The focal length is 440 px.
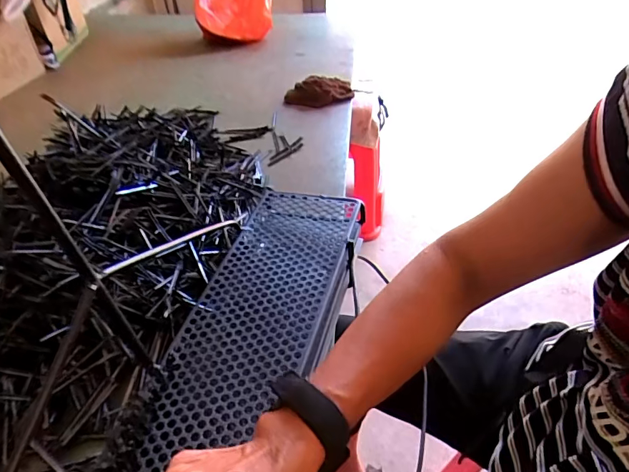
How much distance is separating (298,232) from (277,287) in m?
0.095

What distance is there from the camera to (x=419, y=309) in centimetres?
34.4

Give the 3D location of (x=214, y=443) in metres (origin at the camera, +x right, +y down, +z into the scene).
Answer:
(-0.086, 0.178, 0.376)

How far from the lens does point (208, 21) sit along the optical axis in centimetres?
114.7

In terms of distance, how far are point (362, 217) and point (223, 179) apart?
25.3 cm

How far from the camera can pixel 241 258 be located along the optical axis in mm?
532

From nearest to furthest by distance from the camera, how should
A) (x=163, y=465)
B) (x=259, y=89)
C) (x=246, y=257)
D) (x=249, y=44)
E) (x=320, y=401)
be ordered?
(x=320, y=401), (x=163, y=465), (x=246, y=257), (x=259, y=89), (x=249, y=44)

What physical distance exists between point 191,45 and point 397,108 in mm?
611

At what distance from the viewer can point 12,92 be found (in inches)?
39.69

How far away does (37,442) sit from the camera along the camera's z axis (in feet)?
1.486

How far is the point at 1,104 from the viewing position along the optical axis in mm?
1007

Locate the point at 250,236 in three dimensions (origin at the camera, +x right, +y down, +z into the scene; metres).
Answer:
(-0.082, 0.000, 0.562)

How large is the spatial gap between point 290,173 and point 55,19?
80.7 centimetres

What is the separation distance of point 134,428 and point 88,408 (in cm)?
12.3

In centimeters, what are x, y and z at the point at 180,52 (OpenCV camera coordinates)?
(-37.4, -51.1, 121.8)

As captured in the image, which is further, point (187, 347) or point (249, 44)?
point (249, 44)

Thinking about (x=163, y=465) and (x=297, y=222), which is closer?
(x=163, y=465)

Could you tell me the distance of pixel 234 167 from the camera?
782 millimetres

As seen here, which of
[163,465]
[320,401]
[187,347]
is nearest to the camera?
[320,401]

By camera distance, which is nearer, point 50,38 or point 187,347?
point 187,347

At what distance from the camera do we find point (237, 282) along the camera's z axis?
0.505m

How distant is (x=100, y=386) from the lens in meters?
0.485

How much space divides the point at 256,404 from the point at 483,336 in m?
0.325
